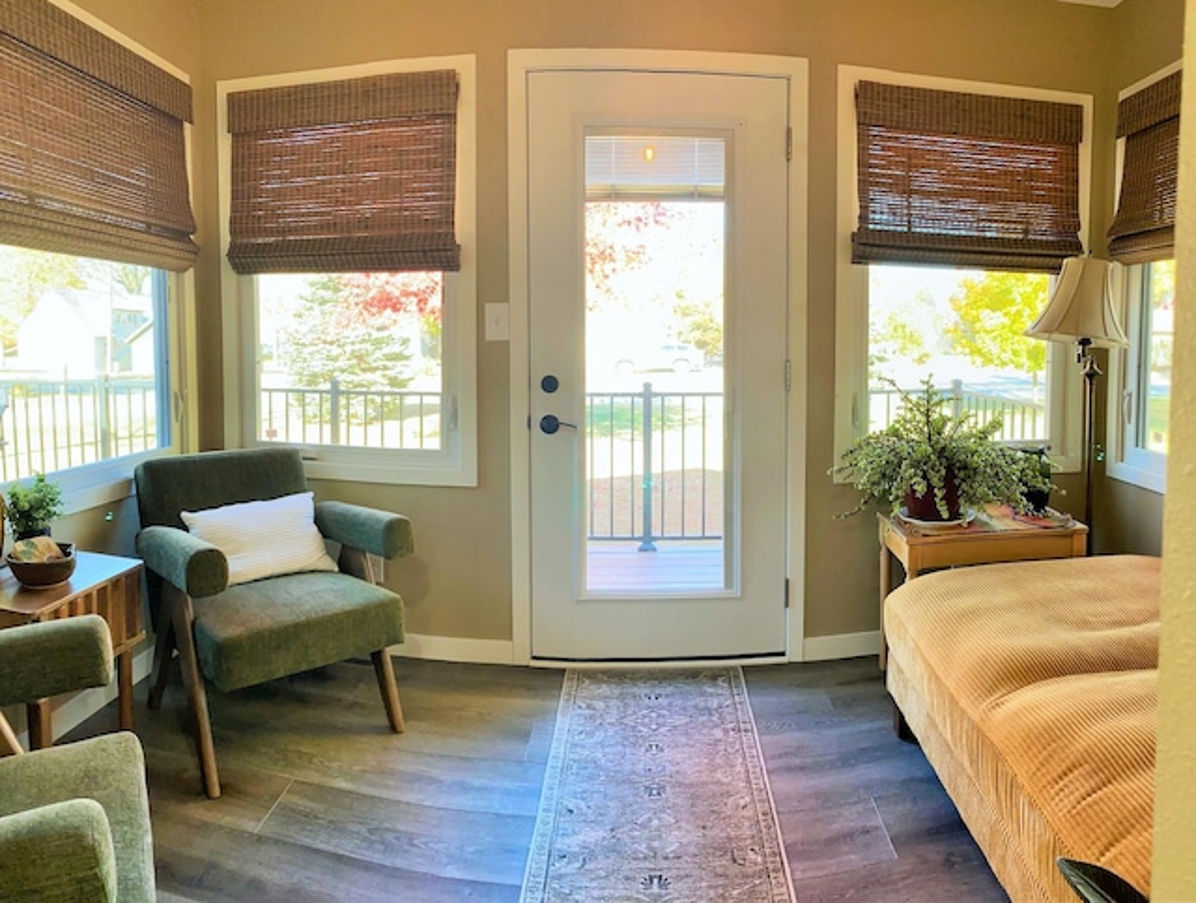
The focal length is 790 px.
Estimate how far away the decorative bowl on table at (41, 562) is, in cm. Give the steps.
Edge pixels: (7, 562), (77, 562)
True size ≈ 16.9 cm
Size in the image = 77 - 7 = 70 px
Distance = focal length · true size / size in the image = 790 · 16.9 / 70 = 190.7 cm
